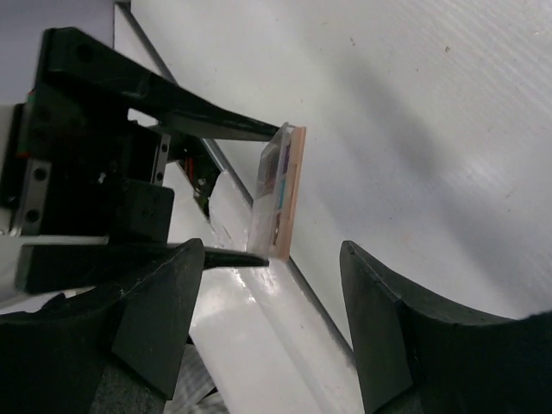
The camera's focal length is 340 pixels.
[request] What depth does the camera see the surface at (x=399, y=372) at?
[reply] ~0.073 meters
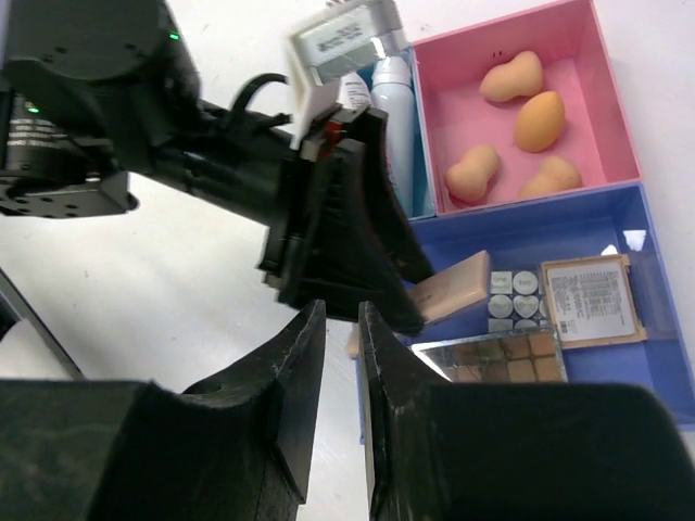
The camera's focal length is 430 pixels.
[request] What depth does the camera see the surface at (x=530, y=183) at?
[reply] ~0.365 meters
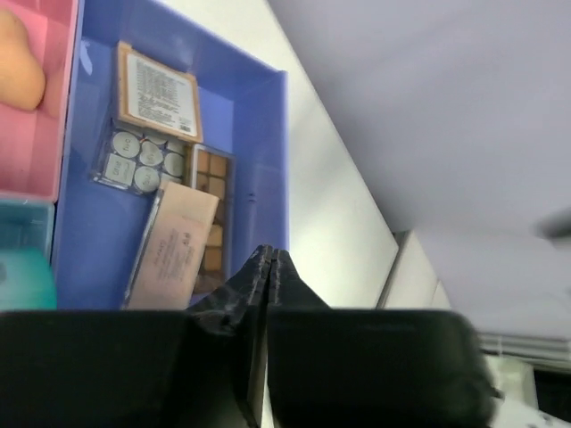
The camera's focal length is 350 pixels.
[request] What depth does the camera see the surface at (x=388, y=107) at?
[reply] ~0.483 meters
